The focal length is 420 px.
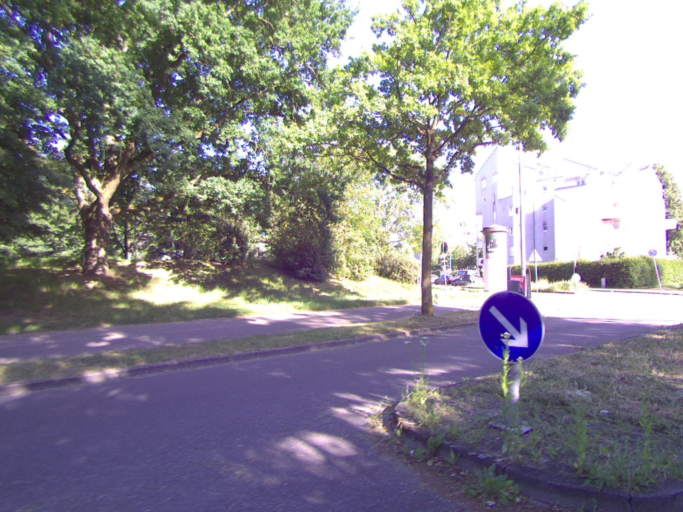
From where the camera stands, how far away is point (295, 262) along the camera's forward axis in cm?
2536

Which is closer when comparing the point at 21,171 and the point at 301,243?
the point at 21,171

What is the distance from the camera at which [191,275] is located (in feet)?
67.0

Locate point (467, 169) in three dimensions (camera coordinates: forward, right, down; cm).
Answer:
(1675, 496, -327)

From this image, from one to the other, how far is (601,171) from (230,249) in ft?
168

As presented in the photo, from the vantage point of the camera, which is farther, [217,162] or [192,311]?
[217,162]

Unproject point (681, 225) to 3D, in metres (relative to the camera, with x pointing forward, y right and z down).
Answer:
(74.60, 59.77, -5.20)

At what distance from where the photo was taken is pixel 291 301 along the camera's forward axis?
17324 mm

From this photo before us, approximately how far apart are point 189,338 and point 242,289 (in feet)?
31.6

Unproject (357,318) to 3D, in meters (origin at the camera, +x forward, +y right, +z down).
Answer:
(13.94, 0.51, 1.98)

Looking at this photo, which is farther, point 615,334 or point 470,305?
point 470,305

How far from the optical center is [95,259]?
61.9ft

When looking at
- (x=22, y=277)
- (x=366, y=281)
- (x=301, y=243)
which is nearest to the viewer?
(x=22, y=277)

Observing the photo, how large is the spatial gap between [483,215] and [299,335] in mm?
62252

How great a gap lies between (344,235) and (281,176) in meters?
8.78

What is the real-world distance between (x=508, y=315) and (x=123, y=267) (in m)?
20.7

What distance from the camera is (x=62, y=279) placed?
57.7 feet

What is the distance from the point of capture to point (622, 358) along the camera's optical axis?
6373mm

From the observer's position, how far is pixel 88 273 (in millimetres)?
18715

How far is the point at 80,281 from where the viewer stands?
17.9 metres

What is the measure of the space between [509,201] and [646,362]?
2313 inches

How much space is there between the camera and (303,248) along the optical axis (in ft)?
80.4

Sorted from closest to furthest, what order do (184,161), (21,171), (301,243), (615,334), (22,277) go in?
(615,334) < (21,171) < (184,161) < (22,277) < (301,243)
